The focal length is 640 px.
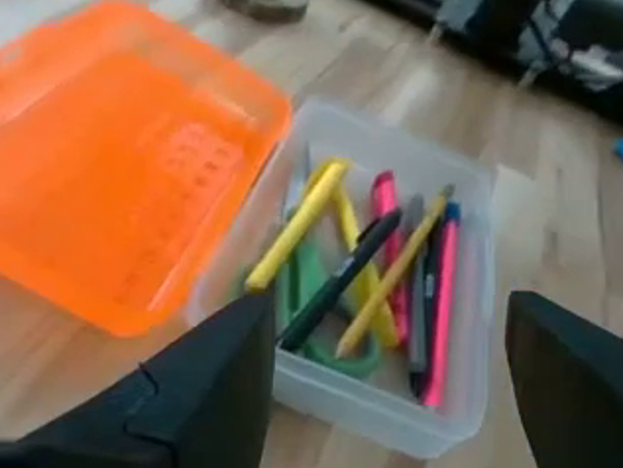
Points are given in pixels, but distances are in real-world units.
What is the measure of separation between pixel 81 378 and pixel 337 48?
39.7 cm

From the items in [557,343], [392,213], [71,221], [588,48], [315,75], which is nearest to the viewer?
[557,343]

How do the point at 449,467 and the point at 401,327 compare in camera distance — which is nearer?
the point at 449,467

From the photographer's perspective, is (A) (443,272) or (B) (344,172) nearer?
(A) (443,272)

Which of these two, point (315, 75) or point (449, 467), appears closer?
point (449, 467)

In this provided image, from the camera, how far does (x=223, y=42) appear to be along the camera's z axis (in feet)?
1.67

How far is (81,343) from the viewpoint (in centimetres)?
27.2

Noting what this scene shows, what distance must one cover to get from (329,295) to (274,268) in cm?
3.1

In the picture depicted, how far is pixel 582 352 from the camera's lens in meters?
0.08

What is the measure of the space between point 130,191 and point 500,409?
22.1cm

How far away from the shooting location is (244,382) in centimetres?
8.3

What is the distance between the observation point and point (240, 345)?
83 millimetres

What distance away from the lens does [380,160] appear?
422 millimetres

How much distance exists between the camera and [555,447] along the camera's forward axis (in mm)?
86

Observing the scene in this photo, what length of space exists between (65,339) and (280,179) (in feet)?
0.49

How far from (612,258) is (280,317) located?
0.918 ft

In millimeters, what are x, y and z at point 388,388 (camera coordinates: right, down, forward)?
(36, 72, 298)

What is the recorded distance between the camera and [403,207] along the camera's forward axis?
410 mm

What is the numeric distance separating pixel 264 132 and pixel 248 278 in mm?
142

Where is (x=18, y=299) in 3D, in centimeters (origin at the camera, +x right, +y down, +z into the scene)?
(-12.4, 2.8, 27.8)

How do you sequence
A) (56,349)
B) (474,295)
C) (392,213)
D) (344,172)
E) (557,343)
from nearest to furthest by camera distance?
(557,343) → (56,349) → (474,295) → (392,213) → (344,172)

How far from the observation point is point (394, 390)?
0.30 m

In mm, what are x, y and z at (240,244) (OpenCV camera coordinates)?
(-35, 5, 318)
